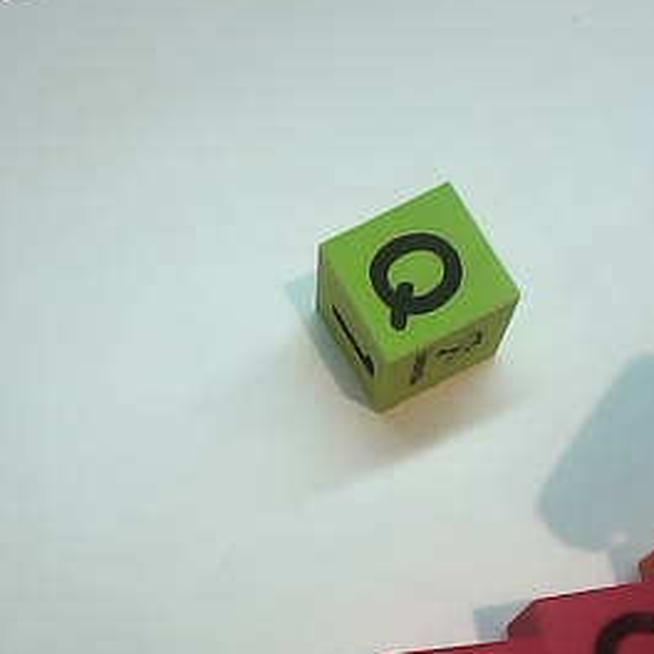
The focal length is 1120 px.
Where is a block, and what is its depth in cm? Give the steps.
Pixel: (414, 288)
Edges: (376, 218), (454, 373)
Size in pixels = sqrt((454 - 376)**2 + (373 - 218)**2) = 174 px
Physical size ~ 6.3 cm
Depth = focal length * physical size / size in pixels = 1120 * 6.3 / 174 = 40.6 cm
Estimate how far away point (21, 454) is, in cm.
41.6
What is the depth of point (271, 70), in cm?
46.4
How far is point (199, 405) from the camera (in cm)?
42.1
